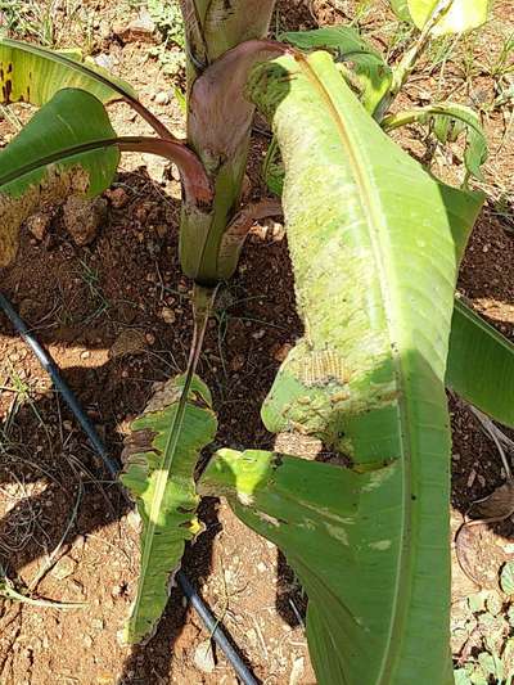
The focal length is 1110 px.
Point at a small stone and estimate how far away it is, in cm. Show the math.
Pixel: (84, 219)
Edges: (76, 244), (89, 199)
Span in the image = √((89 − 76)² + (244 − 199)²) = 47 px
True span ≈ 6.7 cm
Distance = focal length × true span / span in the image = 1110 × 6.7 / 47 = 158.2 cm
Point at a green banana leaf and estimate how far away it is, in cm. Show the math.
Pixel: (372, 361)
Edges: (325, 53), (402, 680)
Span in the image = √((402 − 325)² + (680 − 53)²) = 632 px
True span ≈ 58.2 cm
Distance = focal length × true span / span in the image = 1110 × 58.2 / 632 = 102.2 cm
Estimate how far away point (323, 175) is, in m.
1.060
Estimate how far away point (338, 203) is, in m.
1.048
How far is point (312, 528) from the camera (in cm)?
101.7
